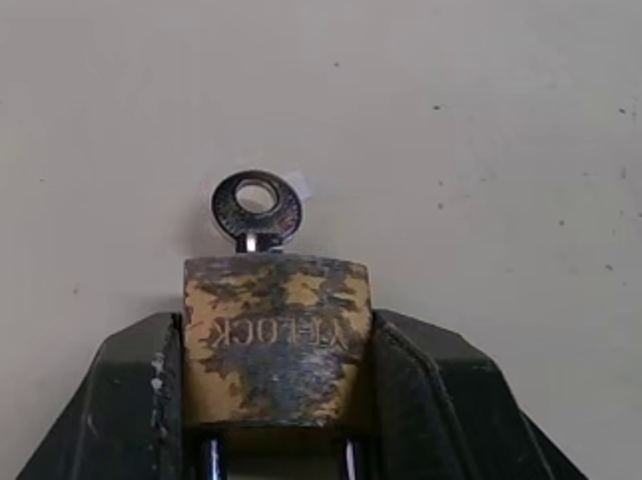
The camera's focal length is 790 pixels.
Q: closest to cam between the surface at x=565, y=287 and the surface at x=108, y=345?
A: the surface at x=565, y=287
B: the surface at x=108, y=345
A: B
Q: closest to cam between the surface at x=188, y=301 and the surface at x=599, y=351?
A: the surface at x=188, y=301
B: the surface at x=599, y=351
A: A
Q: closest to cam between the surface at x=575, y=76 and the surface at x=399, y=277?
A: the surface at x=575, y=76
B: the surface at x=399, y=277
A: B
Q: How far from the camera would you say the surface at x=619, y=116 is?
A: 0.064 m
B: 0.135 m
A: B
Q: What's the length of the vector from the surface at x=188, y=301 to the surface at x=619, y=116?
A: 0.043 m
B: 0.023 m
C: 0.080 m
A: C
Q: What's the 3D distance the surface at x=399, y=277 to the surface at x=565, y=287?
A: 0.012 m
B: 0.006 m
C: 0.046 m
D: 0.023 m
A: D
